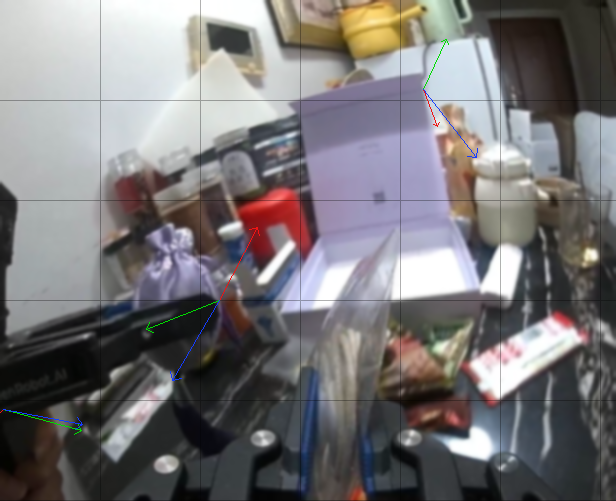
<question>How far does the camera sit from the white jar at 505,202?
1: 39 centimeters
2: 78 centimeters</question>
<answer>1</answer>
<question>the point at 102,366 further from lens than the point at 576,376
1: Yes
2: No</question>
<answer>2</answer>
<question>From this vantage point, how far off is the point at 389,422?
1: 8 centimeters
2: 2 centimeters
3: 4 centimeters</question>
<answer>1</answer>
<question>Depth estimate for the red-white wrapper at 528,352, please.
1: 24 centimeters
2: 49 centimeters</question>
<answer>1</answer>
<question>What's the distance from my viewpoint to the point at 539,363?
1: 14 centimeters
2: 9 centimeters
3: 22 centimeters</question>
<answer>3</answer>
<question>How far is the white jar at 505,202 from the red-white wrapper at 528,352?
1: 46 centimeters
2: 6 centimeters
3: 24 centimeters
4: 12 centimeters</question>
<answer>3</answer>
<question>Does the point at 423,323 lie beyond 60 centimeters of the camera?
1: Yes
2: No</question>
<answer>2</answer>
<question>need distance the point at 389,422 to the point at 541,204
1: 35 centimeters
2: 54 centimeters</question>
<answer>2</answer>
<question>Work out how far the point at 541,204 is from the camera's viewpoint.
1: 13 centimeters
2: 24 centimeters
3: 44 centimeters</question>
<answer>3</answer>
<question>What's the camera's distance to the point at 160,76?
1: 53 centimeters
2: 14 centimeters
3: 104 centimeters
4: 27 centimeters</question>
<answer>1</answer>
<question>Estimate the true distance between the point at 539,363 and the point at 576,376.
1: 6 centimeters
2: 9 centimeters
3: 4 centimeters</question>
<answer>3</answer>
